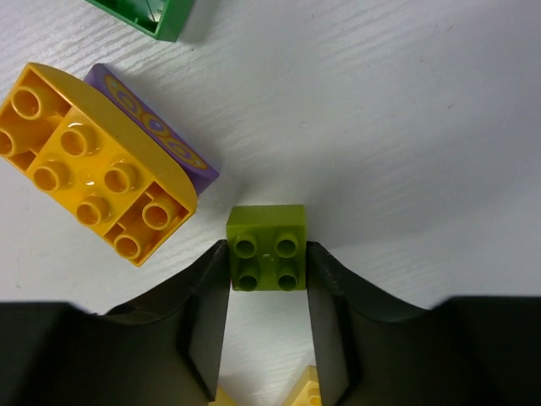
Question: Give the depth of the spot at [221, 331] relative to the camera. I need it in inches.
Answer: It's 5.4 inches away.

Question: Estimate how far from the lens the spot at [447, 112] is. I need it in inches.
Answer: About 5.0 inches from the camera.

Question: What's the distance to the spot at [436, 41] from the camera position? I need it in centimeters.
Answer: It's 11.9 centimeters away.

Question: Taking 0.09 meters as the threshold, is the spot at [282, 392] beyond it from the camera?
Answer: yes

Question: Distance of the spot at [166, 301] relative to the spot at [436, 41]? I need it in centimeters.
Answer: Best guess: 12.5 centimeters.

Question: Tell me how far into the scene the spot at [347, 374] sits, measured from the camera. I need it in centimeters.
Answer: The spot at [347, 374] sits about 7.4 centimeters away.

